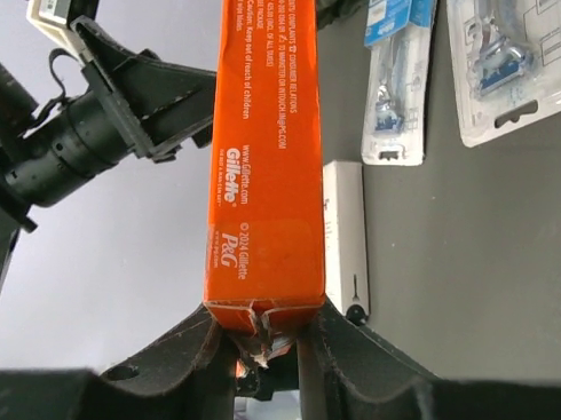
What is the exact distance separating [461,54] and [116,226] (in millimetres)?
615

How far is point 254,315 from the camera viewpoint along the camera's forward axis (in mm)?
91

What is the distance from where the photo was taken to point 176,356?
82 mm

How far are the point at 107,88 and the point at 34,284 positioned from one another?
1.860 feet

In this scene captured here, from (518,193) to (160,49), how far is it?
0.64 metres

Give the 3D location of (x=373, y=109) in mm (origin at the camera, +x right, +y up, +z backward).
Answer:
(96, 103, -465)

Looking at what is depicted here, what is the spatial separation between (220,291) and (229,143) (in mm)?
32

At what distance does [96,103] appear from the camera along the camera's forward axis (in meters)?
0.34

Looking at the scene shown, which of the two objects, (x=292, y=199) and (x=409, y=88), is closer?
(x=292, y=199)

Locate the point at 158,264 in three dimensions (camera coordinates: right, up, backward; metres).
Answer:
(-0.218, -0.099, -0.802)

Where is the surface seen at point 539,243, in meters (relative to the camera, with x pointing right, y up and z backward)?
(0.162, -0.021, -0.277)

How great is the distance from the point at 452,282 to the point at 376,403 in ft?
1.10

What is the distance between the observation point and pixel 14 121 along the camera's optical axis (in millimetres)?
338

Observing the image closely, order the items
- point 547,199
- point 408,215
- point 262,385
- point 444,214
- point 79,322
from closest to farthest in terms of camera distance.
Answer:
point 547,199 → point 444,214 → point 408,215 → point 262,385 → point 79,322

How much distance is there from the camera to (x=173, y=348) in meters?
0.09

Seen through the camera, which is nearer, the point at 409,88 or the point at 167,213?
the point at 409,88

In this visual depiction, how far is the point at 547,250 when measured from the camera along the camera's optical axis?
27.1 centimetres

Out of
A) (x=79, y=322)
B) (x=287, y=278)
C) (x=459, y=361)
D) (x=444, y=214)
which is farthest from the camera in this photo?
(x=79, y=322)

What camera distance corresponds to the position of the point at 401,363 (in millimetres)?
78

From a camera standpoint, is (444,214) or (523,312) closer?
(523,312)

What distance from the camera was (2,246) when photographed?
1.200 ft

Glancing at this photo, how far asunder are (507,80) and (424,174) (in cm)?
11.2

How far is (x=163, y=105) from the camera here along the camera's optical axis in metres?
0.31
